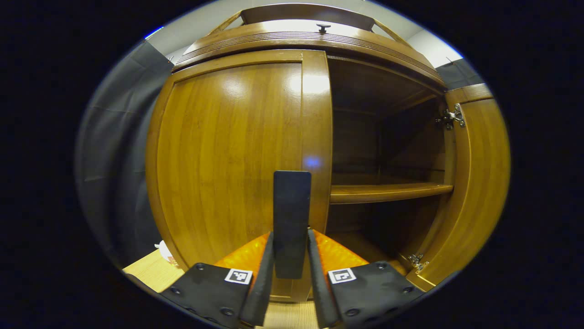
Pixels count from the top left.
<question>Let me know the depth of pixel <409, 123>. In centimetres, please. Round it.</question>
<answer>In camera coordinates, pixel <409, 123> has a depth of 29 cm.</answer>
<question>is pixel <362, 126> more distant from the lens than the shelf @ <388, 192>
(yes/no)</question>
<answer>yes</answer>
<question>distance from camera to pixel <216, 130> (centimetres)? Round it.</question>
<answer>In this image, the depth of pixel <216, 130> is roughly 14 cm.</answer>
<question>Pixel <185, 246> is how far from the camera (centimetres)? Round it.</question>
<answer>Pixel <185, 246> lies at roughly 16 cm from the camera.</answer>
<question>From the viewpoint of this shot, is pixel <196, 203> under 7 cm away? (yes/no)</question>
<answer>no</answer>
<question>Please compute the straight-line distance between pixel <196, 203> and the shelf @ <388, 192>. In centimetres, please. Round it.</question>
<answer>Measured in 3D, the distance from pixel <196, 203> to the shelf @ <388, 192> is 24 cm.</answer>
